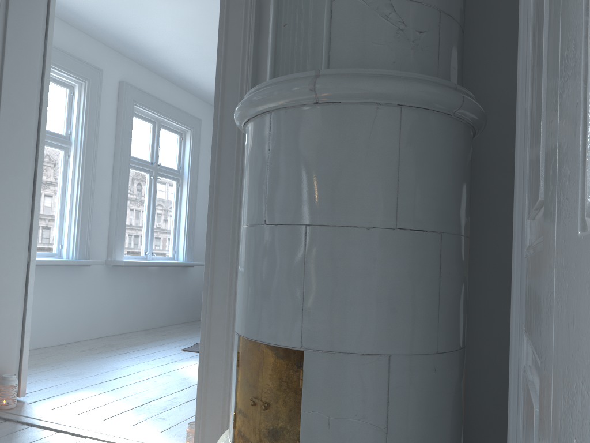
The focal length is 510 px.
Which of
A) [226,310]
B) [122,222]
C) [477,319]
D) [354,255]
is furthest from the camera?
[122,222]

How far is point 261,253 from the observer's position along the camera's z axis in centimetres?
139

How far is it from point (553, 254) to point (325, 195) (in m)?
0.90

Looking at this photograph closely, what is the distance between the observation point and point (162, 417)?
2.66 meters

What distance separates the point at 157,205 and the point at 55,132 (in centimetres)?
156

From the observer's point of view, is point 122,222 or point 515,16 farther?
point 122,222

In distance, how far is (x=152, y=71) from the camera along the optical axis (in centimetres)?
556

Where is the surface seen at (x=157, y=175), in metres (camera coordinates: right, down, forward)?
(-1.55, -0.63, 5.75)

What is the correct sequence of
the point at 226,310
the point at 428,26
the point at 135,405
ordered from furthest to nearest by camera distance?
the point at 135,405, the point at 226,310, the point at 428,26

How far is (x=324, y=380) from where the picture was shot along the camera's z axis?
49.8 inches

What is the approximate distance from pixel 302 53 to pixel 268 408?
1036 millimetres

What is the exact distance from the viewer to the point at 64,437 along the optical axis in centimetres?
231

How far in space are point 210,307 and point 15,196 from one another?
1435 mm

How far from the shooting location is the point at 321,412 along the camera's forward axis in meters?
1.26

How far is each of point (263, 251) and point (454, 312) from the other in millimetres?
541

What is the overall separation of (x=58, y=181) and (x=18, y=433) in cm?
272

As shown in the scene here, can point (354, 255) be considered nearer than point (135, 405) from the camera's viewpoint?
Yes

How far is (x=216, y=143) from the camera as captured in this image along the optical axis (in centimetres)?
210

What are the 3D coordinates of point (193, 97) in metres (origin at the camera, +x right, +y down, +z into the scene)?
(-1.25, -1.66, 6.34)

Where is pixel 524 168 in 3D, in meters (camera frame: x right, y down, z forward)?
(0.43, -0.12, 0.96)

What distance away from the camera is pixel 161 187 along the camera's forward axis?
233 inches

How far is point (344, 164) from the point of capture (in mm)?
1289

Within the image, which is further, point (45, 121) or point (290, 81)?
point (45, 121)
